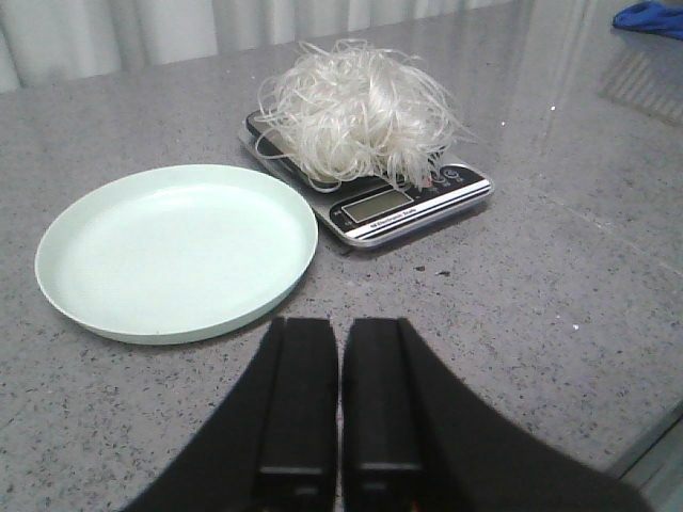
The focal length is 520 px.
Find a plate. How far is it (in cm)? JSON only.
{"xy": [172, 255], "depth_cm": 36.9}
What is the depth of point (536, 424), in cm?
27.5
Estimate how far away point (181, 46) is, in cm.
68.9
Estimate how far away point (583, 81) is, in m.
0.67
